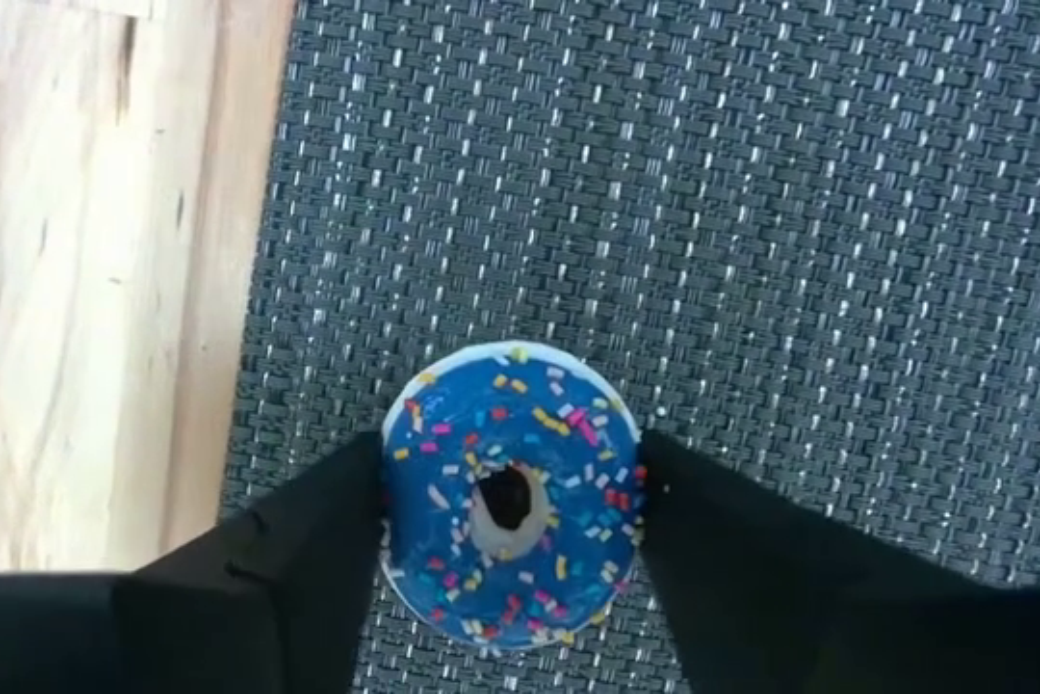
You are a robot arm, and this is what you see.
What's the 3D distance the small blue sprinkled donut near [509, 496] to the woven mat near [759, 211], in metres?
It's about 0.062 m.
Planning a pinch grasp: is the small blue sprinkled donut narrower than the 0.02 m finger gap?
No.
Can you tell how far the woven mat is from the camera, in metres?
Somewhere near 0.103 m.
